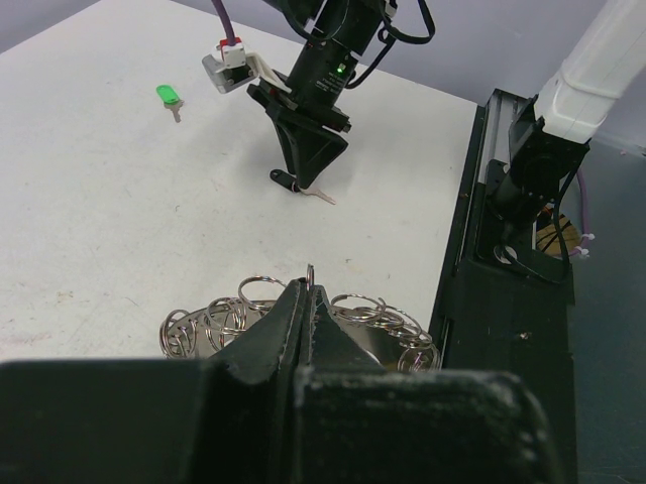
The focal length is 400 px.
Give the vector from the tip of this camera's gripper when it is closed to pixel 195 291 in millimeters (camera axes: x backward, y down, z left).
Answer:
(-256, 29, 124)

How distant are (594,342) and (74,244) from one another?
22.75 inches

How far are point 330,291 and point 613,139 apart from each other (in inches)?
23.87

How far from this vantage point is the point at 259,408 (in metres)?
0.047

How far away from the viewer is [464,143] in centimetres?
62.0

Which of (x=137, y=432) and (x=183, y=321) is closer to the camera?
(x=137, y=432)

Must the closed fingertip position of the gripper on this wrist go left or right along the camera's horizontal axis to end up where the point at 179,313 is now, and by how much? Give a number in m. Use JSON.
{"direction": "left", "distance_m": 0.134}

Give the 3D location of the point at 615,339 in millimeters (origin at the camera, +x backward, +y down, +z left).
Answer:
(-445, 105, -334)

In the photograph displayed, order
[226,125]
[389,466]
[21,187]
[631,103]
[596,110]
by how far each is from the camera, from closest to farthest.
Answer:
[389,466]
[596,110]
[21,187]
[226,125]
[631,103]

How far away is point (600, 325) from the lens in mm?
454

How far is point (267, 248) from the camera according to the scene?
1.475 ft

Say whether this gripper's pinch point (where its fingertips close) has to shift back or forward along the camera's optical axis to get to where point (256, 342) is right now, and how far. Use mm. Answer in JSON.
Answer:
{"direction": "back", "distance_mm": 60}

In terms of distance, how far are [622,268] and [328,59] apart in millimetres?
457

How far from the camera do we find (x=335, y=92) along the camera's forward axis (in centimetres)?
40.6

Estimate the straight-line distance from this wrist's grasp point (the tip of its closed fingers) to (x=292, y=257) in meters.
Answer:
0.299

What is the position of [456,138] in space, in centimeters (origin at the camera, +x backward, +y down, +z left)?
(-62.4, -17.1, -21.4)

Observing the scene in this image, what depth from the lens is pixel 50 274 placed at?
1.291ft

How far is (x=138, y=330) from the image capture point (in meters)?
0.374

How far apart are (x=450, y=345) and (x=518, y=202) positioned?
0.679 ft

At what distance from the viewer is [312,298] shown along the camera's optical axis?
0.124 metres

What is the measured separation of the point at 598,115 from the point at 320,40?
0.279m

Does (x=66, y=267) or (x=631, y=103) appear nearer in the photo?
(x=66, y=267)

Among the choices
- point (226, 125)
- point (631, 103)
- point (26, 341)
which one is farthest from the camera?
point (631, 103)

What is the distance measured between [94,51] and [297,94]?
0.436 m

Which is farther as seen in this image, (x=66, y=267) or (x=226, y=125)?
(x=226, y=125)

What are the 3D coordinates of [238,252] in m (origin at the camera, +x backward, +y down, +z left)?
(-0.440, 0.007, 0.091)

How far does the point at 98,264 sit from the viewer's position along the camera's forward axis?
16.05 inches
